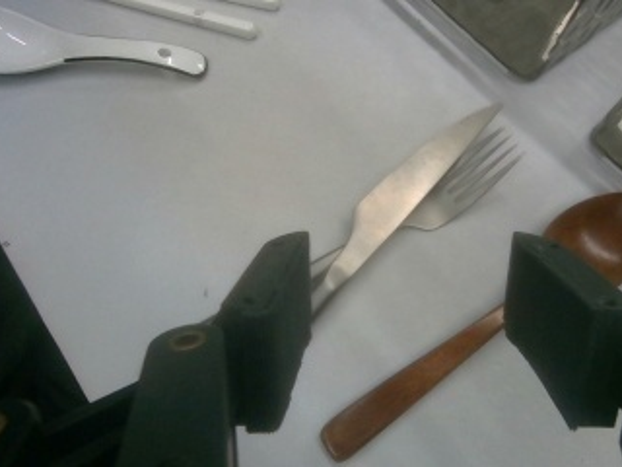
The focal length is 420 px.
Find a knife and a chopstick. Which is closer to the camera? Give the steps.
Knife: at (397, 193), depth ≈ 20.0 cm
Chopstick: at (214, 22), depth ≈ 24.3 cm
Comparison: 20.0 < 24.3
Closer: knife
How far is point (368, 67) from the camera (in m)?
0.240
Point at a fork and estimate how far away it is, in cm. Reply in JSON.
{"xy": [484, 164], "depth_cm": 22.0}
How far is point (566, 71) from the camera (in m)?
0.247
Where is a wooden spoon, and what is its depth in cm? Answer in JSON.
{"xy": [607, 228], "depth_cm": 19.3}
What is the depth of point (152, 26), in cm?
24.1
